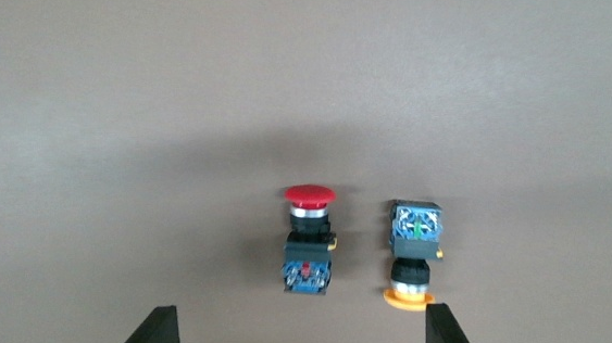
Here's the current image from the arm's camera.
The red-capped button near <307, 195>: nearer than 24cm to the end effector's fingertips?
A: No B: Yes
B
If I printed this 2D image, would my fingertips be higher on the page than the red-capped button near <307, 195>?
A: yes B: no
B
